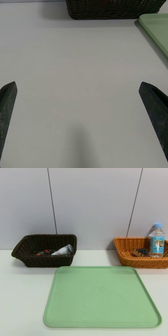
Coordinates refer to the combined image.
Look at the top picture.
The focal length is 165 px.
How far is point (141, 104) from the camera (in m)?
0.229
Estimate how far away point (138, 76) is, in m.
0.271
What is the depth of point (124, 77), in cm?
27.0
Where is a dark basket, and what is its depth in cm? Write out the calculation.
Position in the image: (116, 10)
Opposite edges: (67, 9), (159, 9)
Apparent size = 159 - 67 = 92 px
Physical size ~ 23.2 cm
Depth = focal length * physical size / apparent size = 165 * 23.2 / 92 = 41.6 cm
